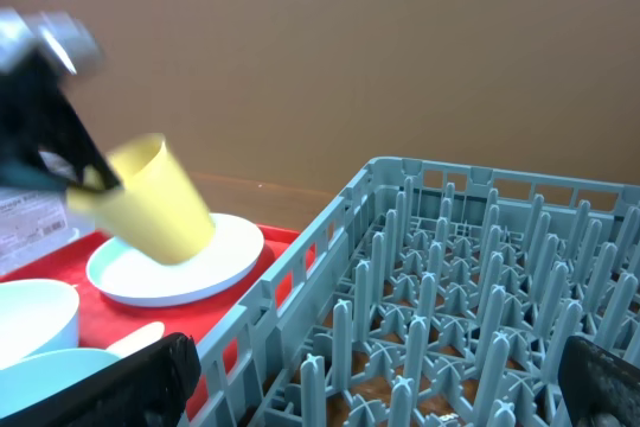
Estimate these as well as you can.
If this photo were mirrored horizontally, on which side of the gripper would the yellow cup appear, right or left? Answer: right
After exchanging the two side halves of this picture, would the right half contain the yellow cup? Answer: yes
